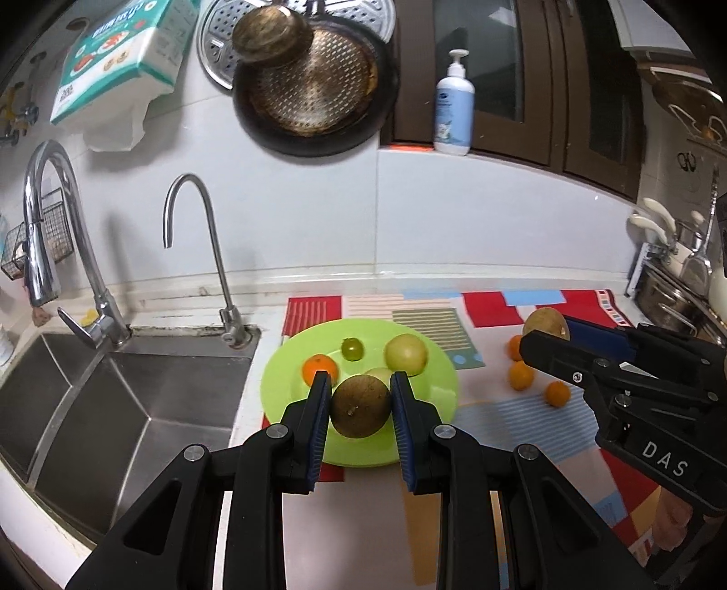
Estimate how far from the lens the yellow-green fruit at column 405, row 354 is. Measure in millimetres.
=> around 297 mm
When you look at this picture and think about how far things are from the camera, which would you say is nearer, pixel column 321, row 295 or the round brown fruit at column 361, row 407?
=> the round brown fruit at column 361, row 407
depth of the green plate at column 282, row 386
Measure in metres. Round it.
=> around 0.29 m
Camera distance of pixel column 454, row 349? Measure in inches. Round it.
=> around 14 in
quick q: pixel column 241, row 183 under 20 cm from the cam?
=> nope
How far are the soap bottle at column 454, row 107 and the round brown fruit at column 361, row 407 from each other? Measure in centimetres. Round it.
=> around 43 cm
